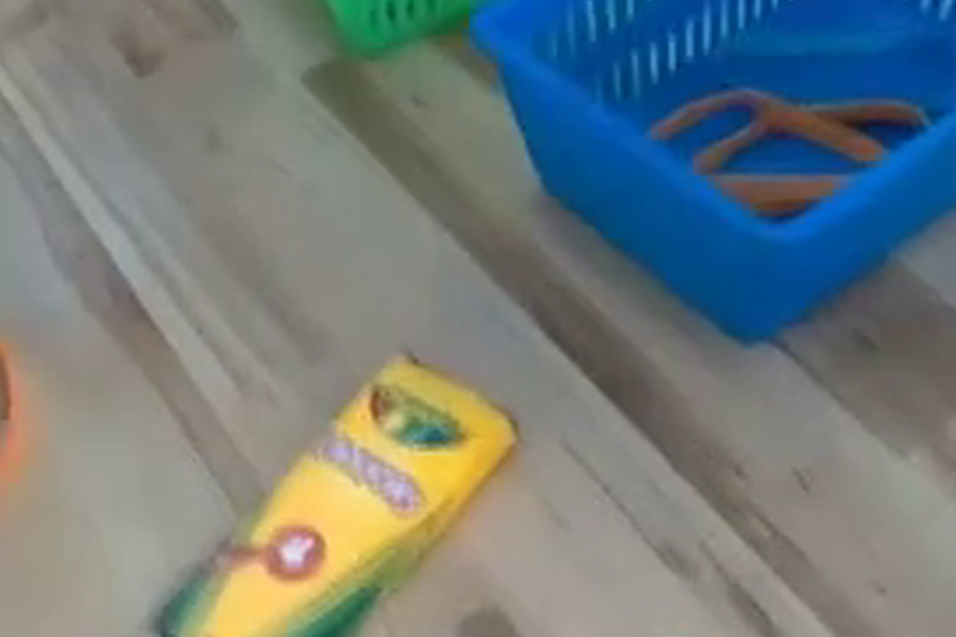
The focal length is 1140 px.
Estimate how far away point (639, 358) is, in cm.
30.4
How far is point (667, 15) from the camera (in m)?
0.333
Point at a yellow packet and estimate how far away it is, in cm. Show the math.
Pixel: (337, 523)
Edges: (283, 478), (398, 581)
Size in the image = √((398 − 283)² + (581 − 478)²) = 154 px
Real size ≈ 3.9 cm
Depth = focal length × real size / size in the image = 1140 × 3.9 / 154 = 28.9 cm
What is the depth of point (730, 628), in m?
0.259
